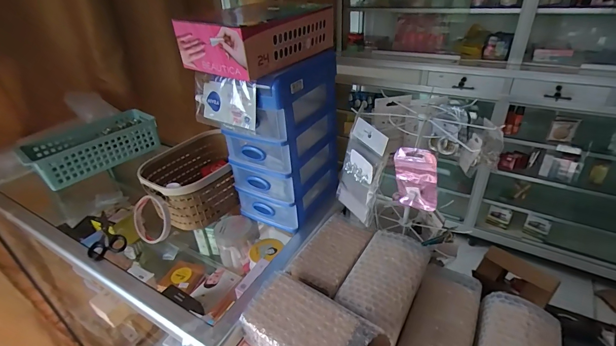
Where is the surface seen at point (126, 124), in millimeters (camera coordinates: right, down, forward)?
(-470, -126, 837)

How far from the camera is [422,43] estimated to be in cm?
165.8

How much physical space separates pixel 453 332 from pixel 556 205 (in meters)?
1.553

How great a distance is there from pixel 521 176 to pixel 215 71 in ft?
5.583

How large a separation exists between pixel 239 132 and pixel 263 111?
2.03 inches

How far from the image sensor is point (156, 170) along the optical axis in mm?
624

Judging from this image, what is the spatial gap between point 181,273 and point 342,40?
4.992ft

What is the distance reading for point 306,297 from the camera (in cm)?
42.9

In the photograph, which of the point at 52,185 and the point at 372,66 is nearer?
the point at 52,185

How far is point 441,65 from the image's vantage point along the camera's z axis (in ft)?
5.081

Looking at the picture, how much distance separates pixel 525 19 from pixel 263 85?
1434 millimetres

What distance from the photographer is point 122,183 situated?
4.320 feet

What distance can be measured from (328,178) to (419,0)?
1381mm

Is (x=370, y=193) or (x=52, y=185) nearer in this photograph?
(x=370, y=193)

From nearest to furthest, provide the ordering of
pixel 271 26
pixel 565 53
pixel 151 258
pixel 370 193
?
pixel 271 26 < pixel 370 193 < pixel 151 258 < pixel 565 53

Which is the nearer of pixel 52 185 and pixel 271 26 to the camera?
pixel 271 26

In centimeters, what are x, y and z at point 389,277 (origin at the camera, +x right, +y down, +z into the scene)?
(11.3, 14.7, 45.2)

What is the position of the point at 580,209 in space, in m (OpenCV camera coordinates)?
(1.308, 0.174, 1.555)

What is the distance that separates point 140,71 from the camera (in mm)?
1000

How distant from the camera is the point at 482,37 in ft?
5.471

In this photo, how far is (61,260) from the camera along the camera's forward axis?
897 mm

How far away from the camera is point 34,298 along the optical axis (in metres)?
1.134

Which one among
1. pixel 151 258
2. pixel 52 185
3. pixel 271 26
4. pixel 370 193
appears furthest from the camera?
pixel 151 258
